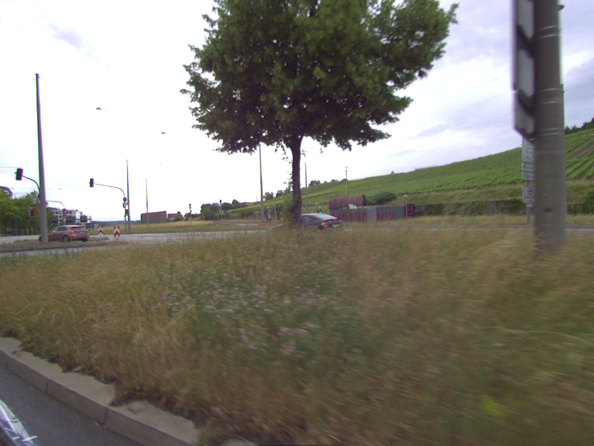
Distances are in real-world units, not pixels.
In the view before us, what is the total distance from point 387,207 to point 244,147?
57142mm

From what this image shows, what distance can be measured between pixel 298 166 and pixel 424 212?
189 feet

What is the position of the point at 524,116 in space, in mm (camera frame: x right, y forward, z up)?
(3164, 5170, 1440)

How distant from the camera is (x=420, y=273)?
4.72 meters

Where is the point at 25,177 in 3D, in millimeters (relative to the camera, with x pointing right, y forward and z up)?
(-25354, 34396, 4088)

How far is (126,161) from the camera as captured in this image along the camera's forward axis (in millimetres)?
61344

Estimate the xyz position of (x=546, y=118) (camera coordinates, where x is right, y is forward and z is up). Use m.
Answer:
(3.58, 5.34, 1.46)

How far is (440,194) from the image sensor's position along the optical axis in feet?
216

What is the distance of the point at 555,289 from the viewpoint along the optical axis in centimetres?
370

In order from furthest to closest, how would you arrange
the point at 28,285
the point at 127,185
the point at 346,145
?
1. the point at 127,185
2. the point at 346,145
3. the point at 28,285

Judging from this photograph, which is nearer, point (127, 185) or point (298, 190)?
point (298, 190)

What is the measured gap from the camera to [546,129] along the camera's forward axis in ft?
17.5

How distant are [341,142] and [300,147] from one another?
1.57 m

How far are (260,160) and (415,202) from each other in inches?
1171

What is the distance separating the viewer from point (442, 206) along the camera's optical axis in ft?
200

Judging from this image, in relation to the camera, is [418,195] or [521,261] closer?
[521,261]

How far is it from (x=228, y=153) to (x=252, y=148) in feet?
2.28

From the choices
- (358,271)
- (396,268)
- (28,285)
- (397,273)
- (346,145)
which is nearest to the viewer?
(396,268)

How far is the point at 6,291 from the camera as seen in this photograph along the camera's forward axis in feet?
21.9

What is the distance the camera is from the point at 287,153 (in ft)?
39.3

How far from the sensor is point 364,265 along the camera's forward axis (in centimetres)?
556

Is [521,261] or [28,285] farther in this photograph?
[28,285]

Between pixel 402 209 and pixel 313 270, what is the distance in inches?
2327
